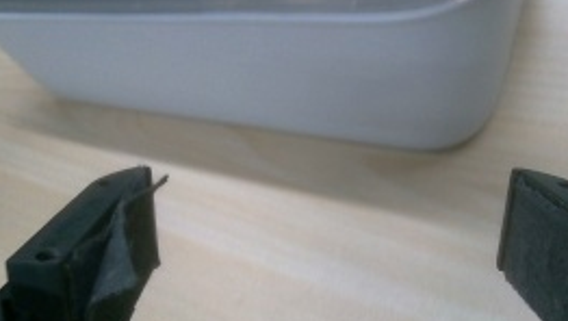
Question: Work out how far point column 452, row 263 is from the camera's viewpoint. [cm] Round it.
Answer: Somewhere near 18 cm.

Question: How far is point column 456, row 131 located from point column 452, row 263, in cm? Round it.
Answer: Looks like 6 cm.

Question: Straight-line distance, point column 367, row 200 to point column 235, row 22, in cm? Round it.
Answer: Roughly 9 cm.

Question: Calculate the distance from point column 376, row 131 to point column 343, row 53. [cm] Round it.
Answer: I get 5 cm.

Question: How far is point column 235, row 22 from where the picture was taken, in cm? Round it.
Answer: Maybe 19 cm.

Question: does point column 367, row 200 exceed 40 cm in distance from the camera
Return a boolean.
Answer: false

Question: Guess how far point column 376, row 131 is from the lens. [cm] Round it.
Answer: Estimated at 21 cm.

